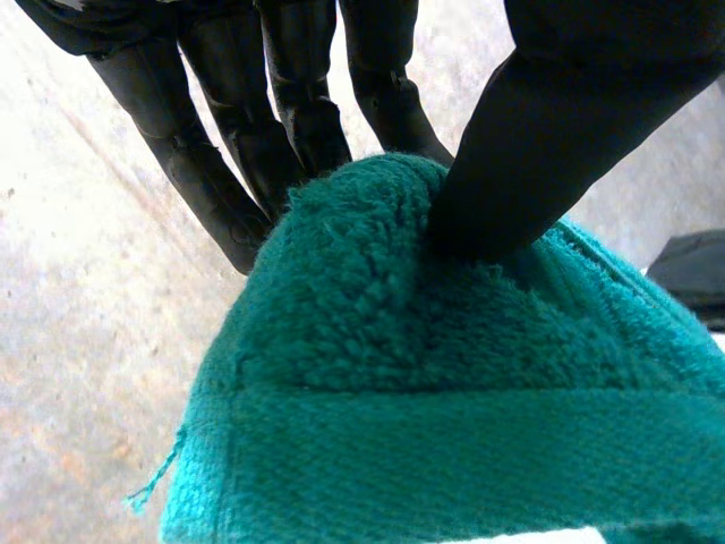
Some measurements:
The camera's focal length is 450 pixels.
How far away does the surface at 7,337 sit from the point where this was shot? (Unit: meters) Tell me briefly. 0.588 metres or so.
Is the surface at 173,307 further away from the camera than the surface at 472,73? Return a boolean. false
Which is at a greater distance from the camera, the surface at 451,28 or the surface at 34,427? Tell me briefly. The surface at 451,28 is deeper.
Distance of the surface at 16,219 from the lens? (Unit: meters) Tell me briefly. I'd estimate 0.617 metres.
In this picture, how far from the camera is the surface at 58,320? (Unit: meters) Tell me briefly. 0.613 metres.
